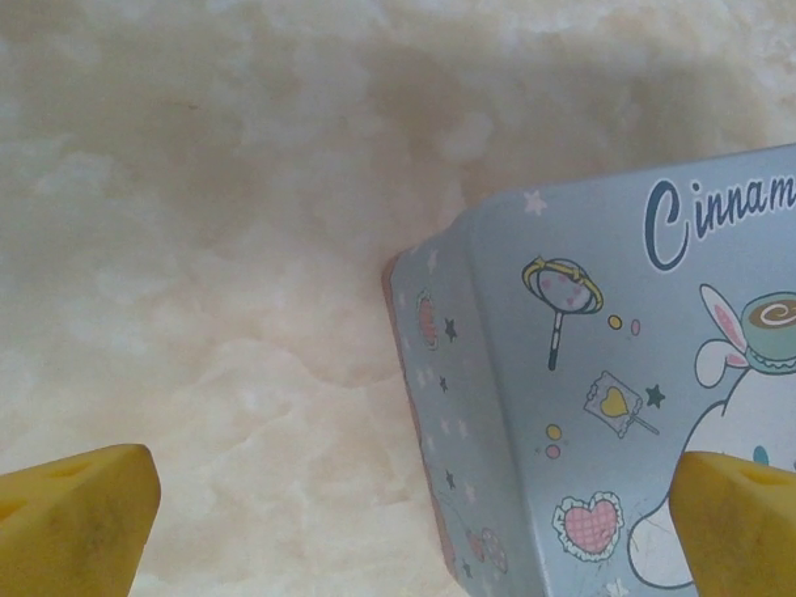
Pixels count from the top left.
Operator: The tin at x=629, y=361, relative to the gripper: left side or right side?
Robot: Right, that's it.
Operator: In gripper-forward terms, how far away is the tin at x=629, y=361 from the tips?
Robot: Close to 34 mm.
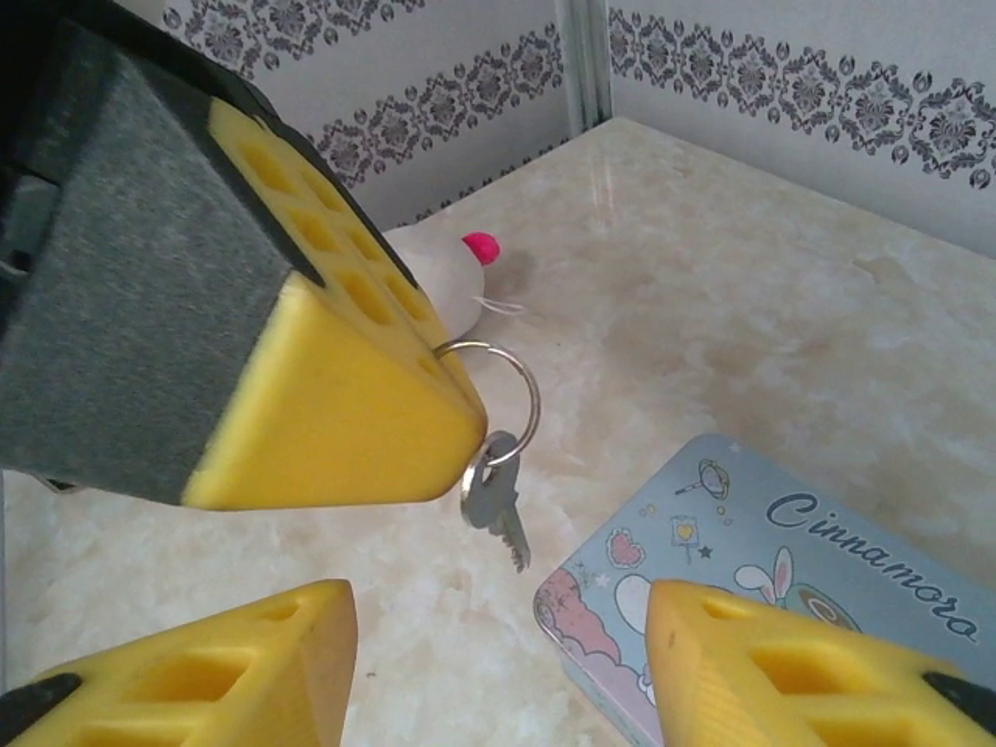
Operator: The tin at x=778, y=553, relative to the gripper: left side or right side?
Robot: Right, that's it.
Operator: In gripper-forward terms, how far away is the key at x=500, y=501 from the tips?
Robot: Close to 17 mm.
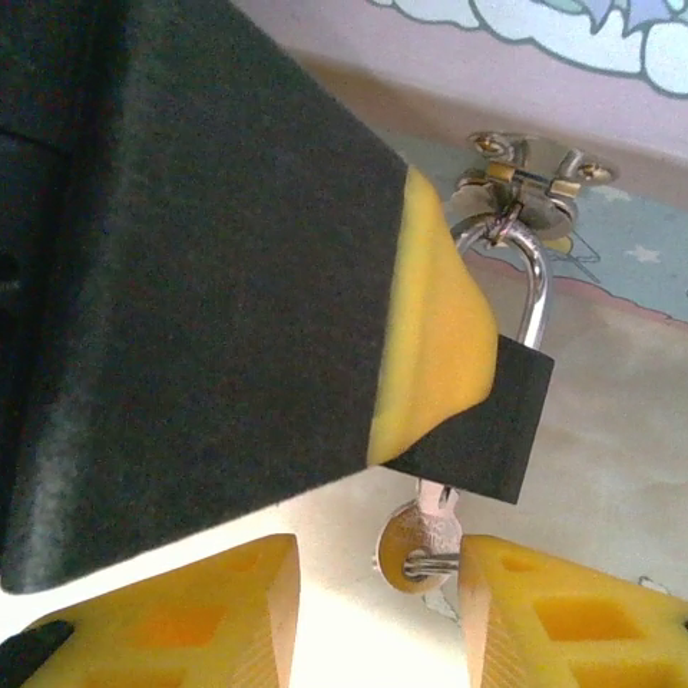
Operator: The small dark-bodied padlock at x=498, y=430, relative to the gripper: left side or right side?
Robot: Right, that's it.
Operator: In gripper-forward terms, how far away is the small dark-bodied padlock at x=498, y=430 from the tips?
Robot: Close to 14 mm.
